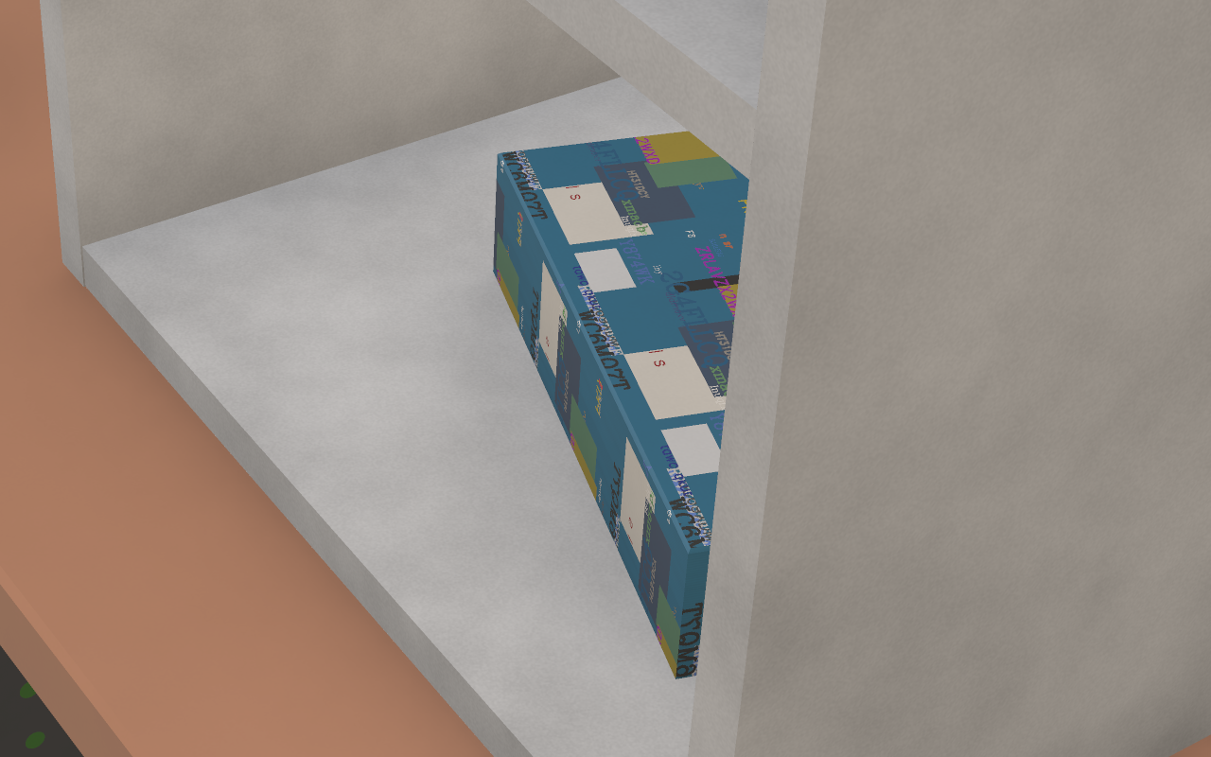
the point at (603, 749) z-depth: 56.2 cm
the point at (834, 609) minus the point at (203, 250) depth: -22.1 cm
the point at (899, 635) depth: 49.4 cm
